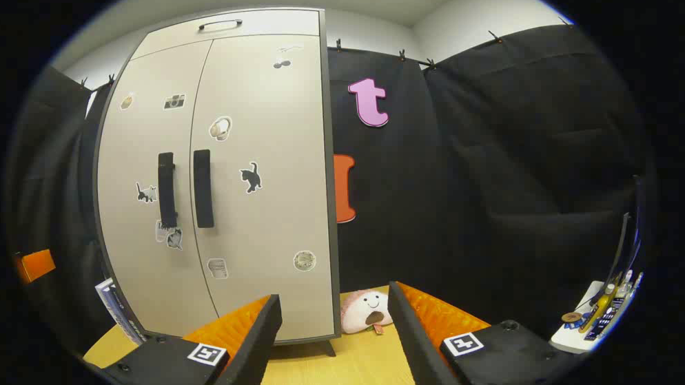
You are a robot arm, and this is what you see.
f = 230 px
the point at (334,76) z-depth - 0.963 m
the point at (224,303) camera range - 0.363 m
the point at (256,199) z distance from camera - 0.385 m
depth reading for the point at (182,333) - 0.324 m
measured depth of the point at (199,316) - 0.342 m
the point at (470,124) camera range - 0.931 m
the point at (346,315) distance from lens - 0.638 m
